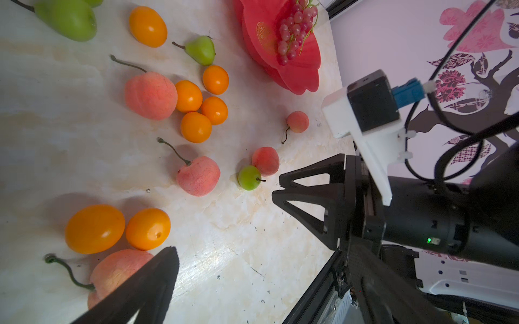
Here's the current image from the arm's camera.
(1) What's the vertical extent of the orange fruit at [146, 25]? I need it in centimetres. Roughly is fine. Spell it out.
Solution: three centimetres
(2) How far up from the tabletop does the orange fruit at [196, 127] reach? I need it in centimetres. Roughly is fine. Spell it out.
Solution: three centimetres
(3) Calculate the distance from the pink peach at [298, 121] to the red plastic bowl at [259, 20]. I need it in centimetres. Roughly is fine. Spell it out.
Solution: twenty centimetres
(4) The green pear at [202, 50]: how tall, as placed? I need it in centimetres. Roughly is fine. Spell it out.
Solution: three centimetres
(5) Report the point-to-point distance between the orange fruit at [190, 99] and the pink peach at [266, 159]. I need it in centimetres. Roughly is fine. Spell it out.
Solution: twelve centimetres
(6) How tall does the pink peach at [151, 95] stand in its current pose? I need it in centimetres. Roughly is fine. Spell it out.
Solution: four centimetres
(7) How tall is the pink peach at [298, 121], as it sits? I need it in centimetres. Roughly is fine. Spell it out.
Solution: four centimetres
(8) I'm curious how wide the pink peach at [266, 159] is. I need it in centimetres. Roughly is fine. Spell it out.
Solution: four centimetres
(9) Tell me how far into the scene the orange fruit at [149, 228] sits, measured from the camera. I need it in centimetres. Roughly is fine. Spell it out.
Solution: fifteen centimetres
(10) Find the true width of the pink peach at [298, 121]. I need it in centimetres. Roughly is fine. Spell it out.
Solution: four centimetres
